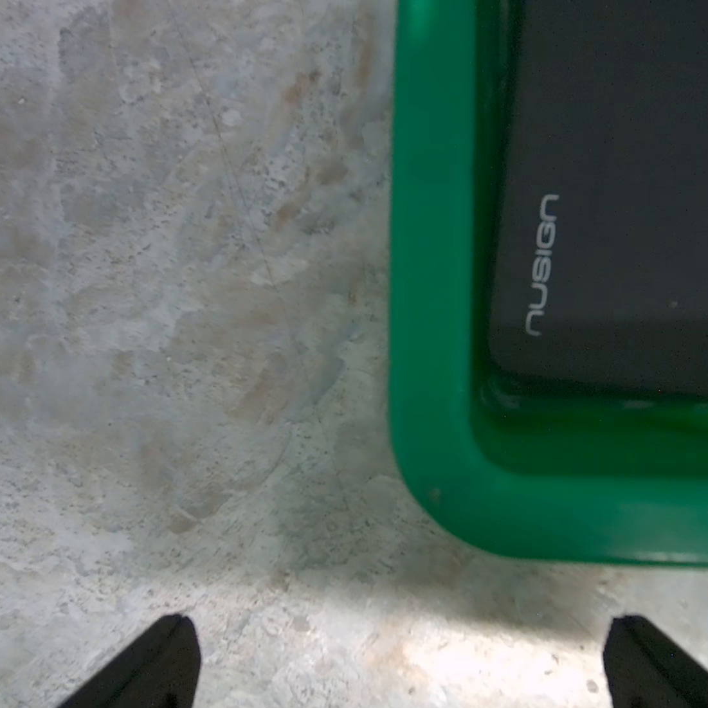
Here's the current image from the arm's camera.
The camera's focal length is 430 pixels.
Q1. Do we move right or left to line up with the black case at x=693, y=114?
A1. right

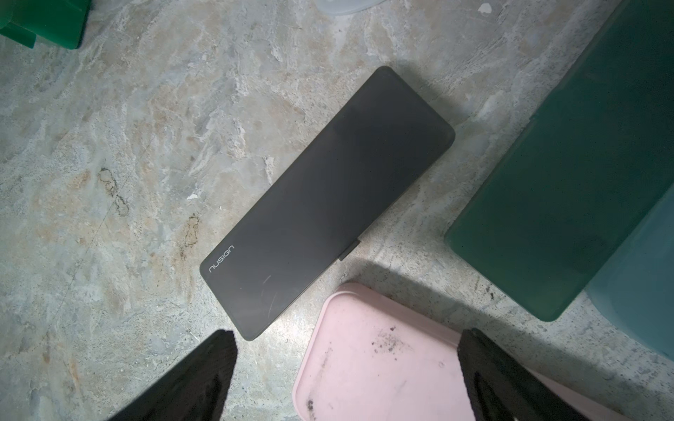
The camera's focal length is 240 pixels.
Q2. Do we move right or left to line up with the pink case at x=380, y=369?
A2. right

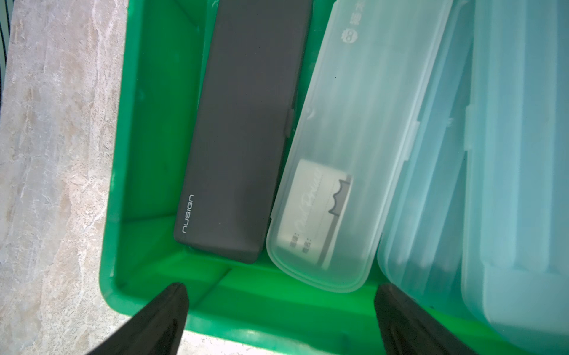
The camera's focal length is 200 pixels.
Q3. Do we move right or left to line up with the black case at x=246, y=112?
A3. left

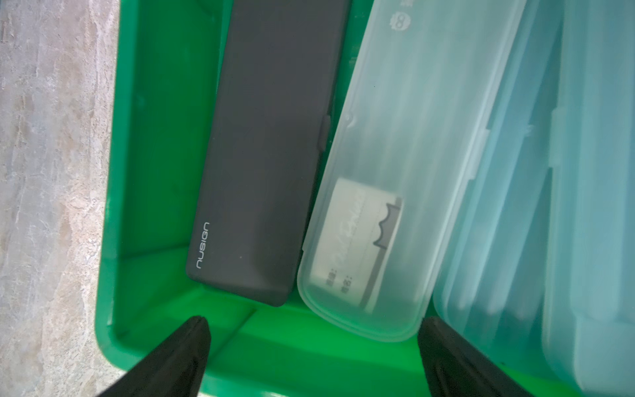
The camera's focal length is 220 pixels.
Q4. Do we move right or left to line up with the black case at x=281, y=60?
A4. left

